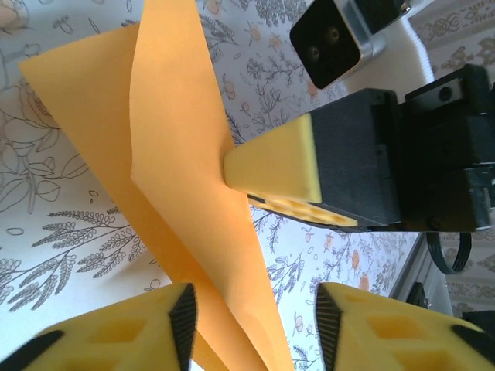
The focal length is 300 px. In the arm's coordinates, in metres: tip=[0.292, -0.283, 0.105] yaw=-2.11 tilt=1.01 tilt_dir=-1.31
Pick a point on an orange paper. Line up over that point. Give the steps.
Orange paper: pixel (181, 139)
Going straight down, the gripper lands at: (124, 278)
Offset right in the picture ~ -0.011 m (as if seen from straight overhead; perspective puts the point's pixel right of the landing spot)
Offset up in the picture ~ 0.057 m
Picture right, in the arm's axes = (cos(yaw), sin(yaw)) = (cos(-2.11), sin(-2.11)) = (-0.513, -0.858)
Picture up, in the arm's axes = (-sin(yaw), cos(yaw)) = (0.858, -0.513)
Move = offset right * picture right + offset up * picture up = -0.011 * (-0.513, -0.858) + 0.057 * (0.858, -0.513) = (0.055, -0.020) m
Goal = tip + move = (0.292, -0.283) + (0.055, -0.020) = (0.347, -0.303) m
Length of the move = sqrt(0.055**2 + (-0.020)**2) = 0.059 m
Lined up before moving (within 0.02 m)? 0.059 >= 0.02, so no
